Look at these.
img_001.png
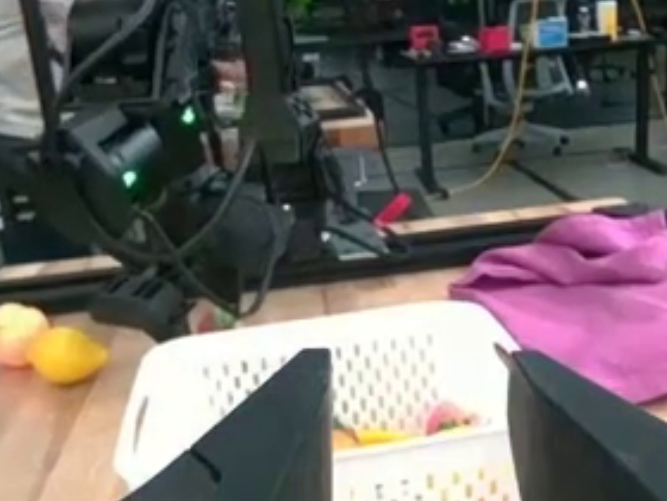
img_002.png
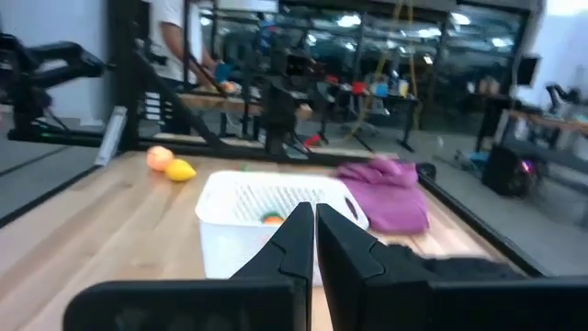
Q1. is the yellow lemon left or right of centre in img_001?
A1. left

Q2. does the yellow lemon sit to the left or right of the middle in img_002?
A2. left

